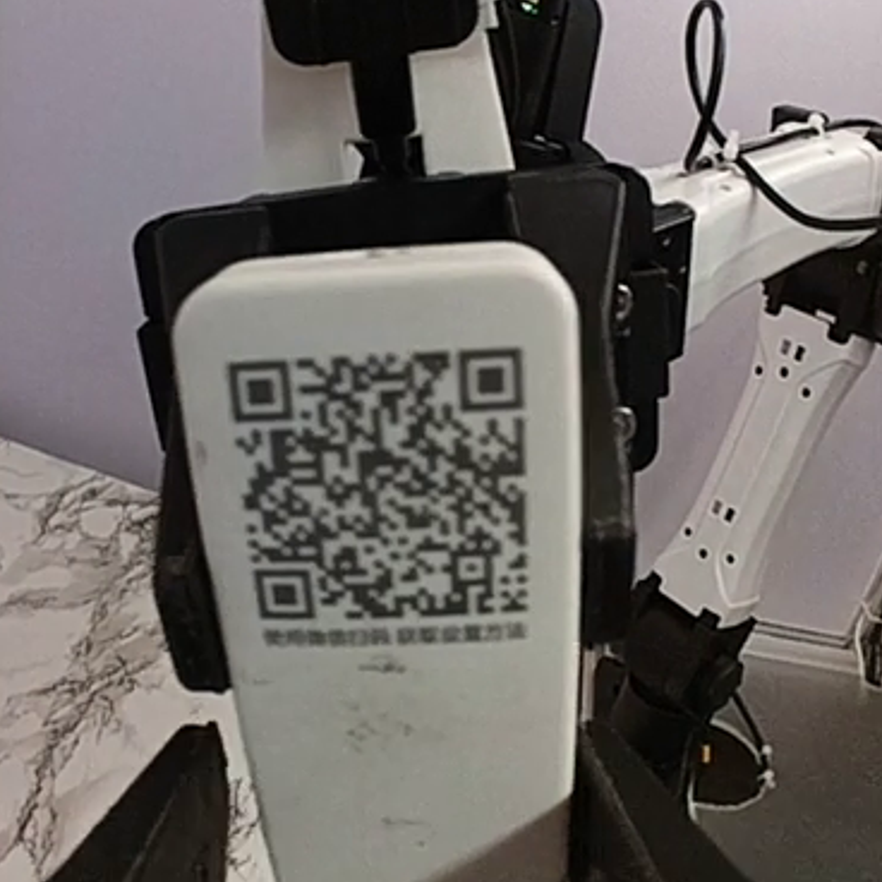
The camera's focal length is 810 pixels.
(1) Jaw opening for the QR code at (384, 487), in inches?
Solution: Looks like 1.0 in.
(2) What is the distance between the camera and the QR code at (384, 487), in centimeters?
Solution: Maybe 7.1 cm.
